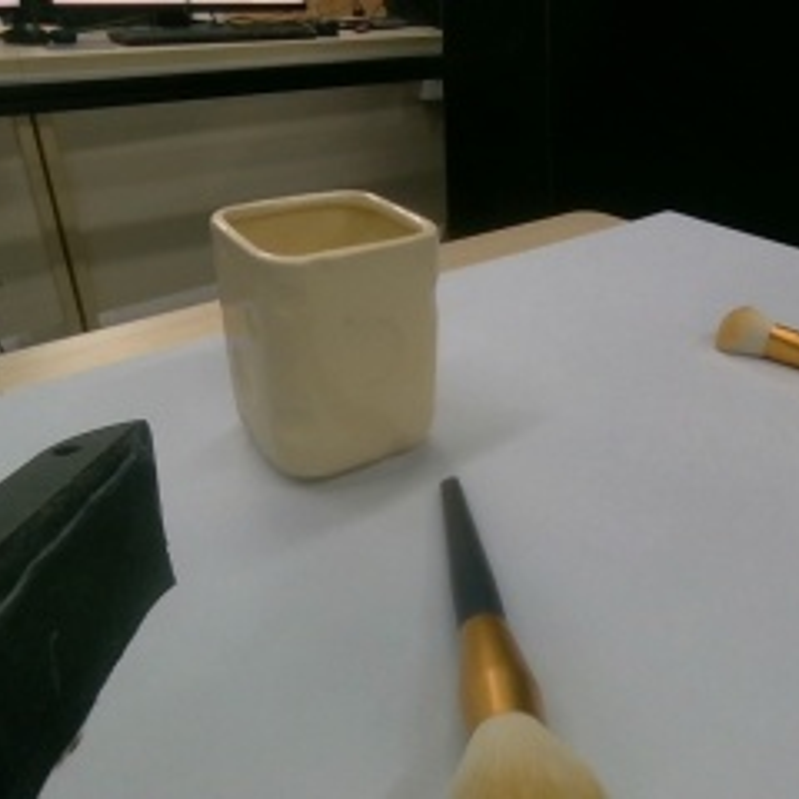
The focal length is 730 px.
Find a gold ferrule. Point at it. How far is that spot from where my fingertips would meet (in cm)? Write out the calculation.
Where the fingertips would meet: pixel (488, 447), depth ≈ 11.4 cm
Gold ferrule: pixel (497, 677), depth ≈ 21.2 cm
Forward = object depth - fingertip depth = 21.2 - 11.4 = 9.8 cm
Right of the fingertips ≈ 1.1 cm
Down from the fingertips ≈ 7.4 cm
Distance = √(forward² + right² + down²) = √(9.8² + 1.1² + 7.4²) = 12.3 cm
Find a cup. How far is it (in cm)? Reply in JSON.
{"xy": [324, 258], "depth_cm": 27.5}
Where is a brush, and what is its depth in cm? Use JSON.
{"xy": [747, 337], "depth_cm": 43.9}
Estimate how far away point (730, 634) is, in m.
0.259
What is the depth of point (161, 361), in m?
0.430
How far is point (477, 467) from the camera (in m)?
0.343
